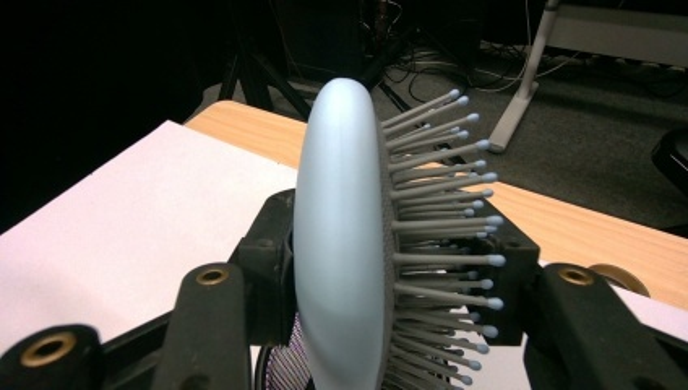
<question>The surface at [330, 288] to the hairbrush at pixel [341, 244], how far?</question>
<answer>Straight line: 0.8 cm.</answer>
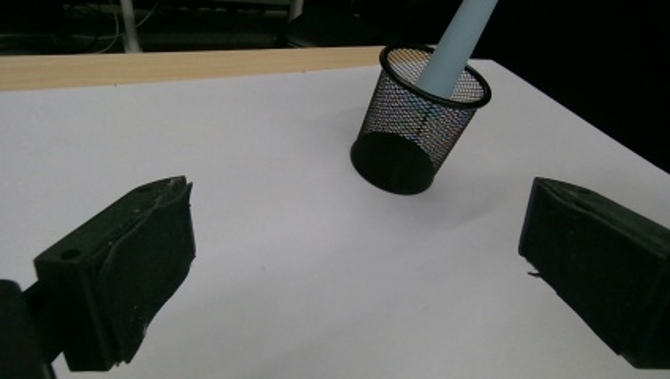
<question>The handle at pixel [454, 43] to the surface at [180, 311], how far?</question>
<answer>Straight line: 25.4 cm.</answer>
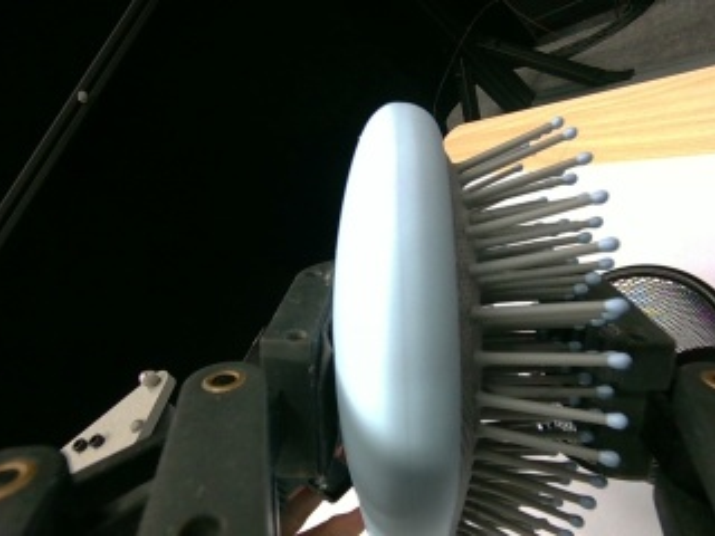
<question>The surface at [251, 412] to the surface at [258, 81], how far?</question>
<answer>Straight line: 122.0 cm.</answer>
